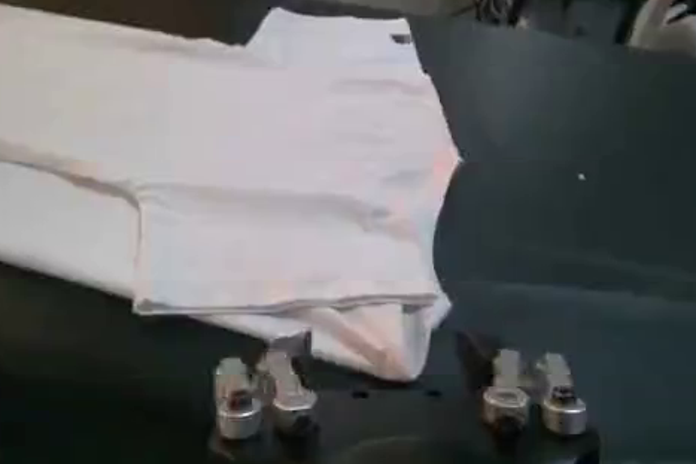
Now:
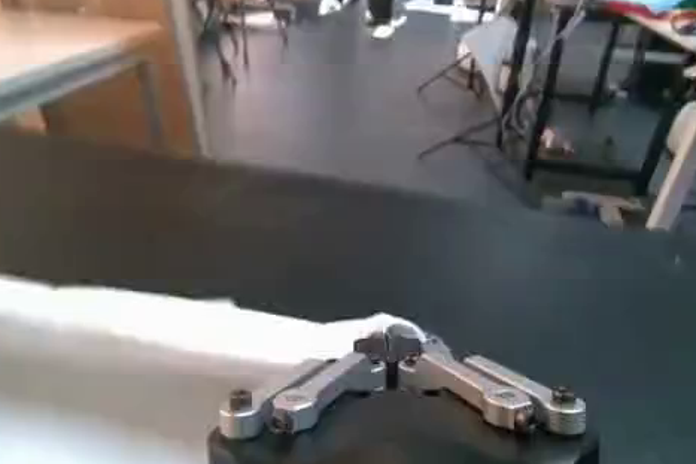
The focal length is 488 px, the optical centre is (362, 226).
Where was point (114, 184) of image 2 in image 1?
[189, 4]
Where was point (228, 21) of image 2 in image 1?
out of view
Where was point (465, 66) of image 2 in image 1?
out of view
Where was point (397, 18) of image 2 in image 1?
out of view
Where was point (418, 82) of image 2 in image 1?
out of view
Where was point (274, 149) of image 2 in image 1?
hidden
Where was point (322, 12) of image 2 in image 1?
out of view
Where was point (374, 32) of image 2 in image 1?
out of view
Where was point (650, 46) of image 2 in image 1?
out of view
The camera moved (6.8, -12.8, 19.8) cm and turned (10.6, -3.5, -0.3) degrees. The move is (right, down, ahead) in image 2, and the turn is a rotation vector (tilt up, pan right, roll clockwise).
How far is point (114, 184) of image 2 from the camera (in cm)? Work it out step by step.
In image 1: (189, 4)
Lens distortion: small
Corrected for the turn = (189, 4) rotated by (-10.6, 3.5, 0.3) degrees = (232, 108)
Parallax in x = 232 - 114 = 118 px
Pixels from centre = 232 - 362 = -130 px
Depth = (focal length * move right - pixels from centre * move ahead) / parallax = (488 * 6.8 - (-130) * 19.8) / 118 = (3318.4 - (-2574)) / 118 = 5892.4 / 118 = 49.9 cm
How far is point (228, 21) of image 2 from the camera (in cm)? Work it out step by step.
In image 1: out of view, so can't triangulate
Estimated depth ≈ 451.7 cm
